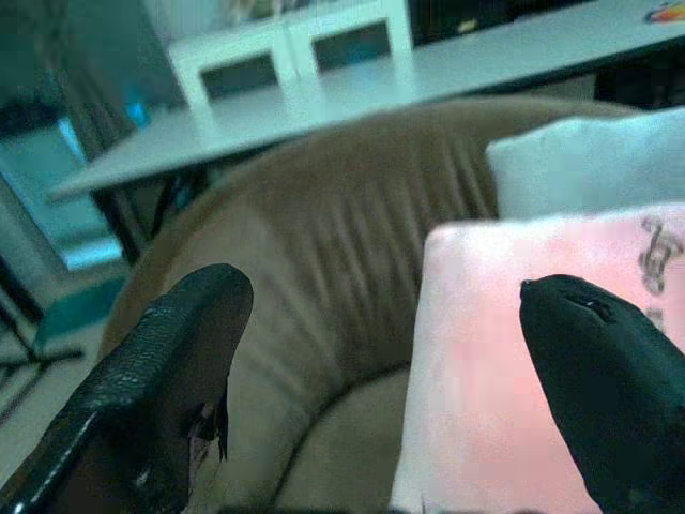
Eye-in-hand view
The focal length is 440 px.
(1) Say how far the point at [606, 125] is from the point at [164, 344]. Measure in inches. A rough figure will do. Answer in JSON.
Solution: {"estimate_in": 21}
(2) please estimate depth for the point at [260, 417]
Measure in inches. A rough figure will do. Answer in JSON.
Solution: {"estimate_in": 22}
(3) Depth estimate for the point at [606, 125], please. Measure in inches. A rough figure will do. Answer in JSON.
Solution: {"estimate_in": 19}
